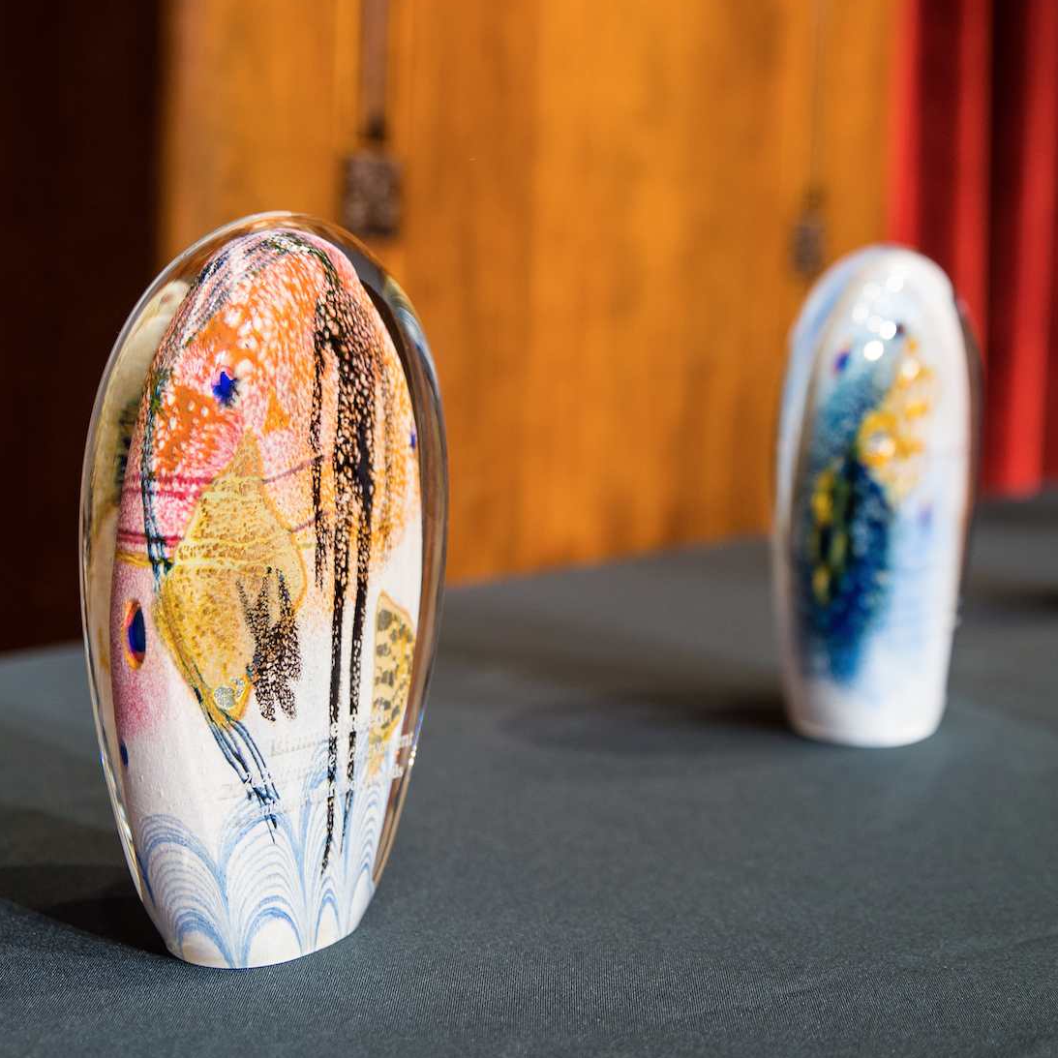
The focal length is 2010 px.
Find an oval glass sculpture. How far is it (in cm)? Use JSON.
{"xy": [260, 585], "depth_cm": 58.1}
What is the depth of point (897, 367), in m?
0.813
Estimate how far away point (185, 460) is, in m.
0.574
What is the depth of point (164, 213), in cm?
113.7
